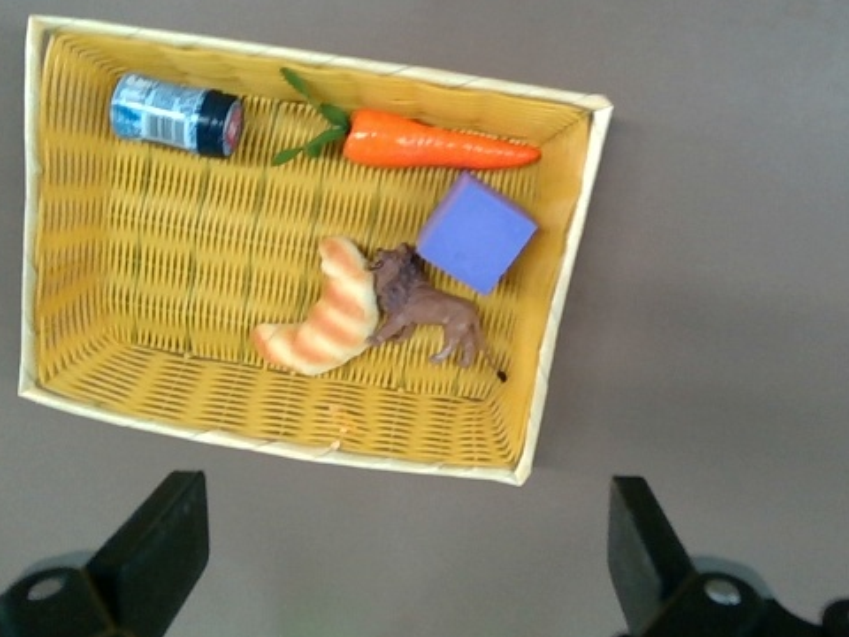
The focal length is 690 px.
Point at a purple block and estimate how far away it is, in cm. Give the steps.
Pixel: (478, 230)
Opposite edges: (450, 273), (502, 195)
Size in the image = √((502 − 450)² + (273 − 195)²) = 94 px
Real size ≈ 6.6 cm
Depth = focal length × real size / size in the image = 690 × 6.6 / 94 = 48.4 cm
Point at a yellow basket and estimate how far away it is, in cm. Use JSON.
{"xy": [163, 252], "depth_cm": 54.4}
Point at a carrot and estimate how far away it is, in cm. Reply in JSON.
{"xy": [382, 140], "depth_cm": 49.2}
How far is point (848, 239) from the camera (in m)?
0.542
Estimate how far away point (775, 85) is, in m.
0.520
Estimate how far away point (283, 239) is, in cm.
54.3
